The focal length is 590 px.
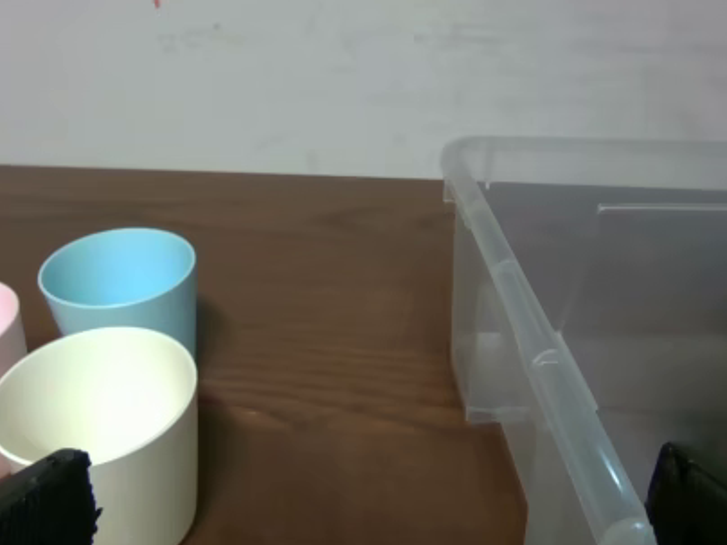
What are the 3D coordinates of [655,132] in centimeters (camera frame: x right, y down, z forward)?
(28.1, -13.5, 56.1)

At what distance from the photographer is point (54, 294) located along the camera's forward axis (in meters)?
0.290

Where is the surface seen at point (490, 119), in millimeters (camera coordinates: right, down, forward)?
(121, -147, 561)

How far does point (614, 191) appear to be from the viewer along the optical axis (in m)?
0.332

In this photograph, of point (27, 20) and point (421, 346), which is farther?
point (27, 20)

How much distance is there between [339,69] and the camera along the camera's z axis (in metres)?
0.539

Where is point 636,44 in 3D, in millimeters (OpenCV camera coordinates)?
(243, -204, 518)

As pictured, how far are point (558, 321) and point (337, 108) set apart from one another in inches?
11.86

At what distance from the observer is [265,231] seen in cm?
50.8

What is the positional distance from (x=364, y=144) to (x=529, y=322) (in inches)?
16.58

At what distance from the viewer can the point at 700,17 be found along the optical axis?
0.503 metres

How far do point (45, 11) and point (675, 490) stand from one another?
1.994ft

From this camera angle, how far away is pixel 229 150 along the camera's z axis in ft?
1.925

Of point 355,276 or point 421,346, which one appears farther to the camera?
point 355,276

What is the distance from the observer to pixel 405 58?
0.531 meters

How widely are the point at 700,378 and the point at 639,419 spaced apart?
0.209ft

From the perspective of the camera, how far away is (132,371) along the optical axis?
0.859 ft

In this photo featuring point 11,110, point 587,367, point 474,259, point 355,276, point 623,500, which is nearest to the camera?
point 623,500

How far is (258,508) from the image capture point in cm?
27.6

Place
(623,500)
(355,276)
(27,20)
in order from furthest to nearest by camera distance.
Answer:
(27,20) → (355,276) → (623,500)

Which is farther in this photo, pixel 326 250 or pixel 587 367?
pixel 326 250

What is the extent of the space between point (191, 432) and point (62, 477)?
154 mm

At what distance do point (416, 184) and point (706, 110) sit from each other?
11.06 inches
